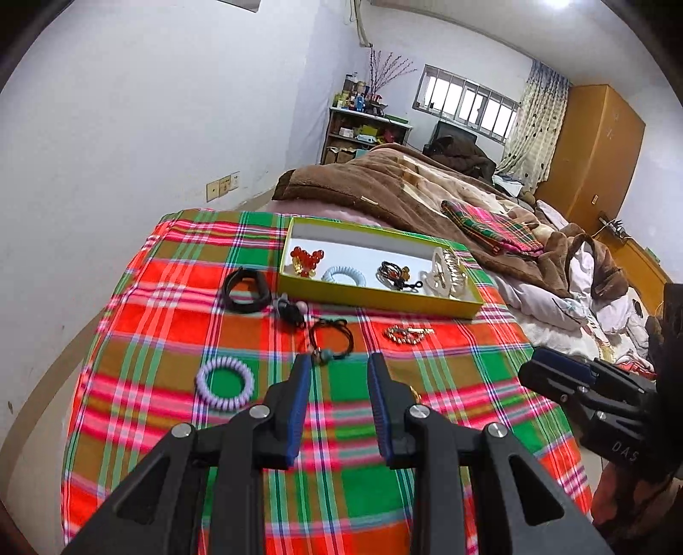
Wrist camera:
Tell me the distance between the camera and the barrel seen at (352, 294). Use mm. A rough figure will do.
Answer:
can't see any barrel
In three-dimensional space, how far apart are the point at (244, 352) and the plaid cloth seen at (171, 324)? Use mm. A rough figure will do.
Answer:
88 millimetres
whats closer to the camera the point at (474, 459) or the brown blanket seen at (384, 187)
Answer:
the point at (474, 459)
